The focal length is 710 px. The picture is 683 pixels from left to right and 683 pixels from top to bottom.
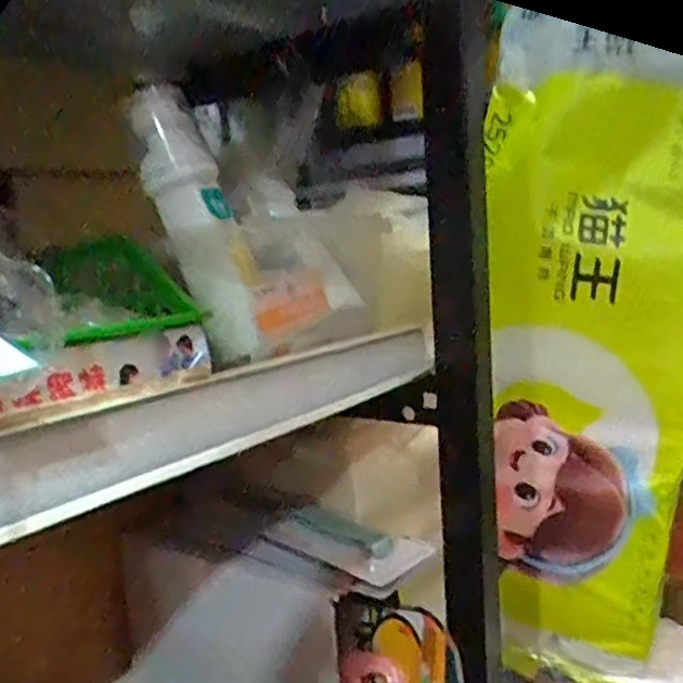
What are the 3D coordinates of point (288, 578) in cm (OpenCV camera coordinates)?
(-3.8, 17.1, 51.0)

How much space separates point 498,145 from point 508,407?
23.7cm

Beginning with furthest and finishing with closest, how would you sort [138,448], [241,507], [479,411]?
[241,507] → [479,411] → [138,448]

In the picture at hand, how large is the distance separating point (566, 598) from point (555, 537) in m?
0.058

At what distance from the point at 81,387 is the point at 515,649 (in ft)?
1.798

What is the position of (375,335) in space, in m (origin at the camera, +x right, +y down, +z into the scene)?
(0.021, -0.004, 0.444)

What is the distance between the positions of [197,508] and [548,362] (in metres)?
0.328

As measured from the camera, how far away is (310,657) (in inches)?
19.35

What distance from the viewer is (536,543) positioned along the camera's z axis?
0.659 metres

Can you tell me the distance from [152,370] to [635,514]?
0.478 m

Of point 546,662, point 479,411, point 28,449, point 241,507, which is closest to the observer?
point 28,449

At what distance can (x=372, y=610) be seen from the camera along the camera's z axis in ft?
1.637

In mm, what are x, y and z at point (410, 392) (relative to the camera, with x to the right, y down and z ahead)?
(49, 37, 504)

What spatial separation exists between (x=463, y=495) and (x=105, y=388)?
31.2 cm

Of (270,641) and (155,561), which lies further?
(155,561)

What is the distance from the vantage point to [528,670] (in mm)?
673

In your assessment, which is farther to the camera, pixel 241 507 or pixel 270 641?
pixel 241 507

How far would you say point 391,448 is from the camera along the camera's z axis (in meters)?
0.583

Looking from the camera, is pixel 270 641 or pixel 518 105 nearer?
pixel 270 641

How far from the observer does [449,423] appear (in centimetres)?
51.1

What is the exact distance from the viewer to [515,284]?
65.0 cm

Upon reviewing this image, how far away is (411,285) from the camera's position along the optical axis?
600 mm

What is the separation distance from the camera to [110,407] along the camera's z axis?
296mm
